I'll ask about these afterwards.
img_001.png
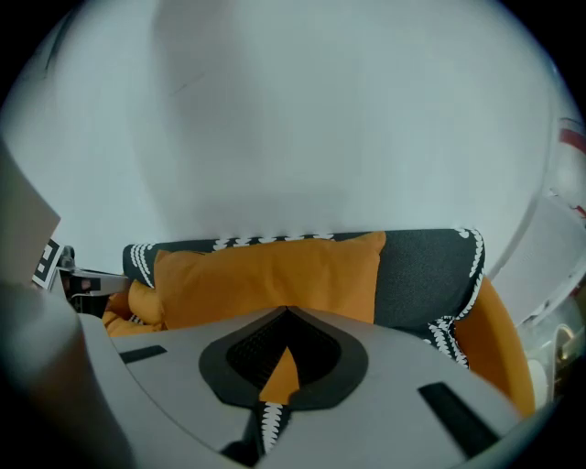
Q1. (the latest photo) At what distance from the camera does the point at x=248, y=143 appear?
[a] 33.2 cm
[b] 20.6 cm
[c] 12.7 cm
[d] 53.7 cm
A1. b

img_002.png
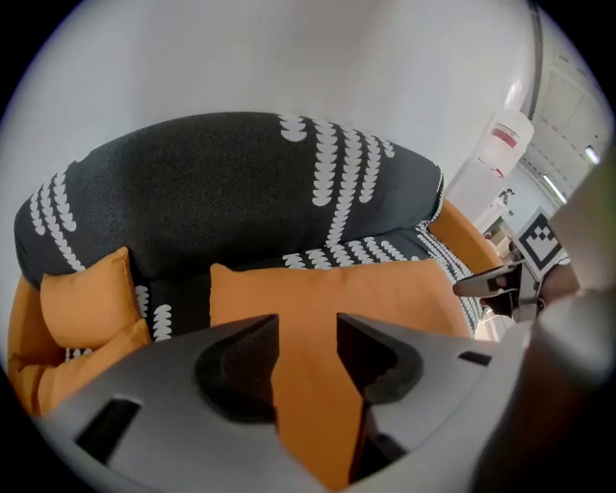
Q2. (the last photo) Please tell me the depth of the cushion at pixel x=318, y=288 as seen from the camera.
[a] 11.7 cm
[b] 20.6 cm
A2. b

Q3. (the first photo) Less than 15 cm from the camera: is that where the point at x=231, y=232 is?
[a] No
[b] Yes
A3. a

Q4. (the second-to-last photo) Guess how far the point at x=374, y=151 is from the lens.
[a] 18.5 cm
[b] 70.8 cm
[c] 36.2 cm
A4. a

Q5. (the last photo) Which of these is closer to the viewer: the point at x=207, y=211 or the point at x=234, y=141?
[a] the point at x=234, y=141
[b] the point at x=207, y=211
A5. a

